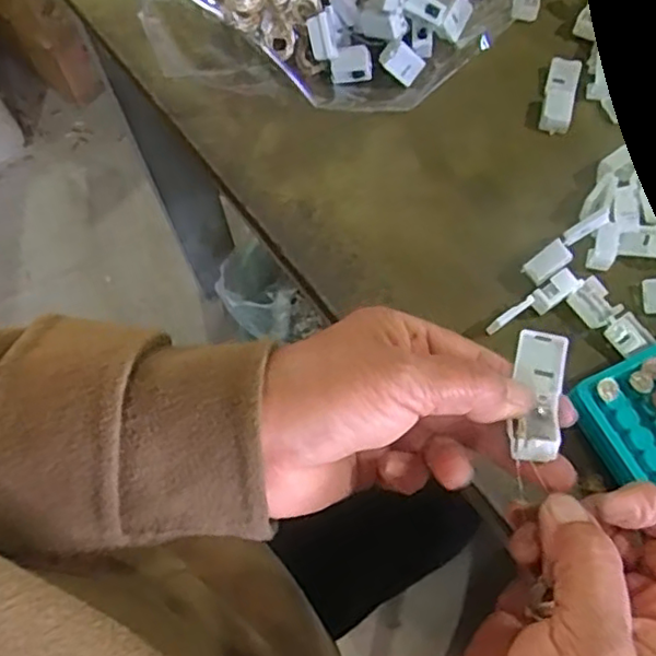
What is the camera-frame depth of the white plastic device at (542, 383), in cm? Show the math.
Opposite edges: (542, 331), (532, 463)
True span parallel to the image plane ≈ 5.2 cm
Span in the image = √((542 - 532)² + (463 - 331)²) = 132 px
Focal length ≈ 680 px
Depth = focal length × true span / span in the image = 680 × 5.2 / 132 = 26.8 cm
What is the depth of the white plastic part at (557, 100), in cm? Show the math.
Opposite edges: (566, 59), (552, 135)
True span parallel to the image plane ≈ 4.9 cm
Span in the image = √((566 - 552)² + (135 - 59)²) = 77 px
Depth = focal length × true span / span in the image = 680 × 4.9 / 77 = 43.3 cm
